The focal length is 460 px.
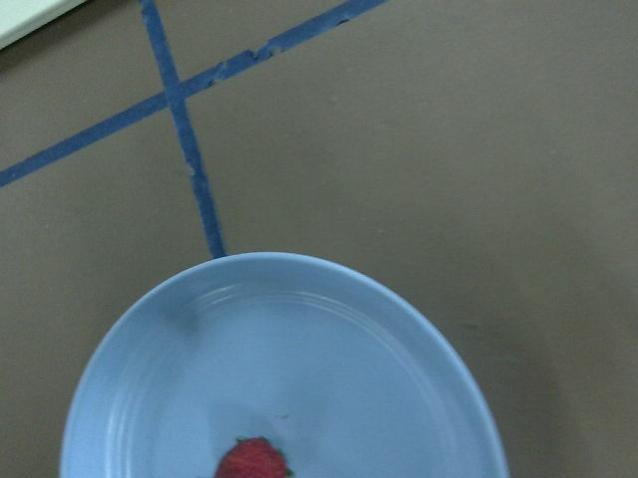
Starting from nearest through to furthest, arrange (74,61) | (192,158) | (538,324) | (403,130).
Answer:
(538,324)
(403,130)
(192,158)
(74,61)

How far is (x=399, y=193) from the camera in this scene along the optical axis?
0.220m

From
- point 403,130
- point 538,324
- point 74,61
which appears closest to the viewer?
point 538,324

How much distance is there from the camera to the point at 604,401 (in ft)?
0.613

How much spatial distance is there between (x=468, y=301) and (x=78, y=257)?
8.38 inches

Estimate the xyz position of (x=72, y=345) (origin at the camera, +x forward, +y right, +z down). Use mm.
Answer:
(259, -139, 61)

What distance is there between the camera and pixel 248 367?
0.743 ft

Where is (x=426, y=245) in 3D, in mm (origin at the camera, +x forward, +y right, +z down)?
(214, 49, 4)

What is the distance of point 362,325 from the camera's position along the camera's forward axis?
0.210m

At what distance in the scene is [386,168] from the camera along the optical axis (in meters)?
0.223

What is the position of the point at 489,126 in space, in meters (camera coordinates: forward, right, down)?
(0.213, 0.078, -0.051)

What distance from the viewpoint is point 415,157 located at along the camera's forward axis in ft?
0.721

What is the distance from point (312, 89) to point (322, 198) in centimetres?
5.8

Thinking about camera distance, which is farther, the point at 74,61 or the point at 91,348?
the point at 74,61

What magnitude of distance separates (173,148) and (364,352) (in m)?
0.149

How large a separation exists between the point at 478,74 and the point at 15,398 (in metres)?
0.307

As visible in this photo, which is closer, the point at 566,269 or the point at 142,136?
the point at 566,269

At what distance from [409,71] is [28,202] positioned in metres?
0.232

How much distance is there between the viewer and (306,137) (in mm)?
235

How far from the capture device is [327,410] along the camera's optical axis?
0.705 ft

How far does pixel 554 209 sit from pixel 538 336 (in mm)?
55

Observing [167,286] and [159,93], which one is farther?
[159,93]

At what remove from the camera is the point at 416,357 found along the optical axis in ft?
0.653
